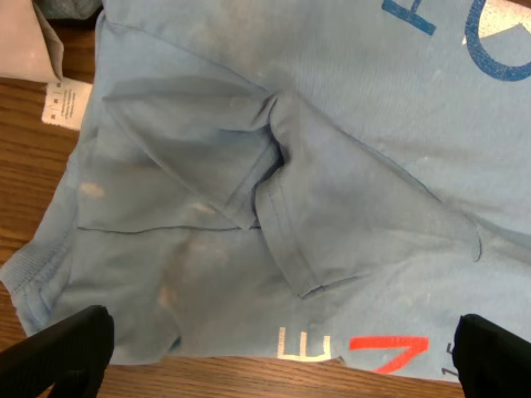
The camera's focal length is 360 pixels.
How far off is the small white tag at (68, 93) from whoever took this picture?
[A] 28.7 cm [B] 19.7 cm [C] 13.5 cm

B

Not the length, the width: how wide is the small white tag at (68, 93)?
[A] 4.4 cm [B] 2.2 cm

B

